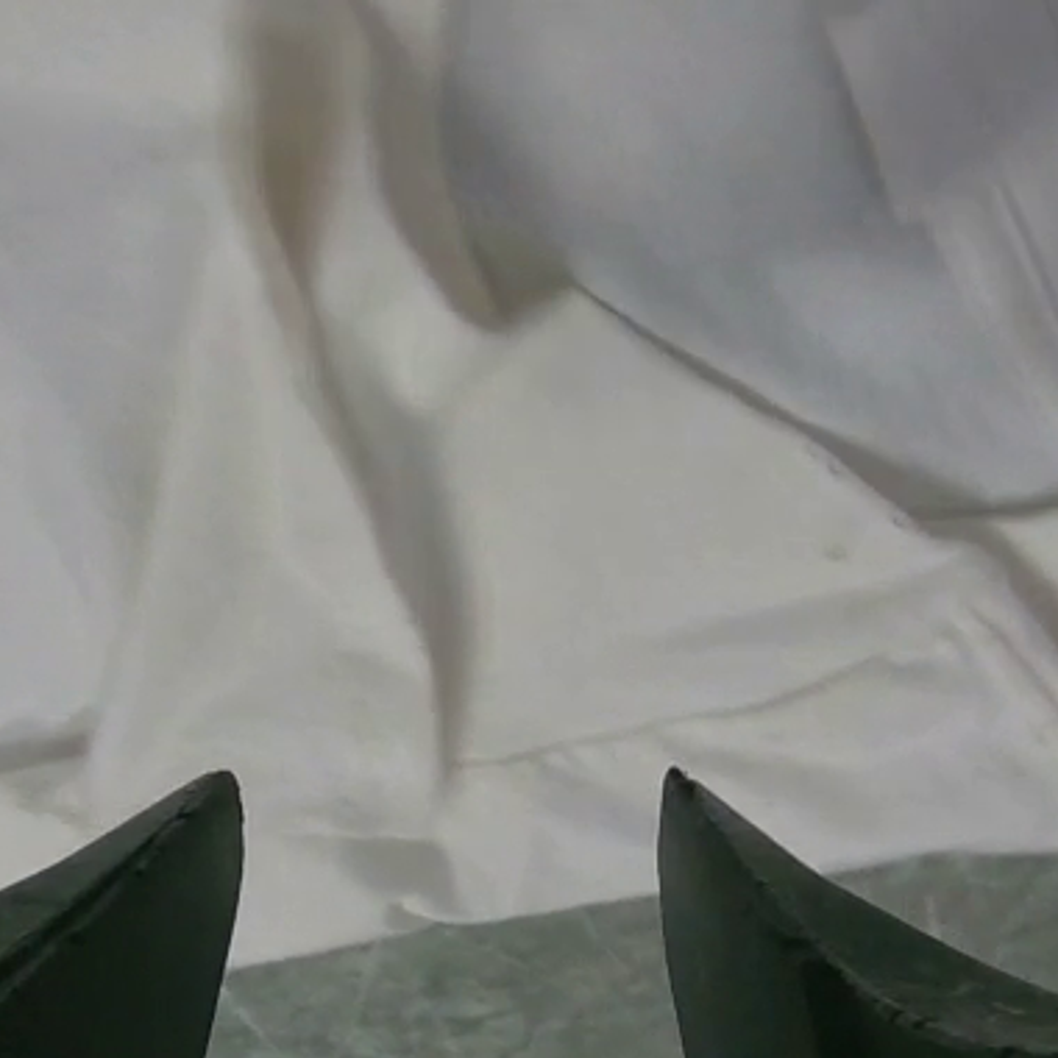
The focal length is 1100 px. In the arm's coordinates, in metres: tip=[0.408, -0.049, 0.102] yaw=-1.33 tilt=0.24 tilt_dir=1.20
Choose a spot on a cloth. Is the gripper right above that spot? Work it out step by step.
Cloth: pixel (76, 432)
Spot straight below the gripper: (551, 462)
Offset right in the picture ≈ -0.100 m
Offset up in the picture ≈ -0.003 m
Picture right, in the arm's axes = (cos(yaw), sin(yaw)) = (cos(-1.33), sin(-1.33)) = (0.238, -0.971)
Picture up, in the arm's axes = (-sin(yaw), cos(yaw)) = (0.971, 0.238)
Move = offset right × picture right + offset up × picture up = -0.100 × (0.238, -0.971) + (-0.003) × (0.971, 0.238) = (-0.027, 0.096) m
New position = tip + move = (0.408, -0.049) + (-0.027, 0.096) = (0.381, 0.047) m
Length of the move = √((-0.027)² + 0.096²) = 0.100 m
Lined up (within 0.02 m)? 0.100 ≥ 0.02, so no
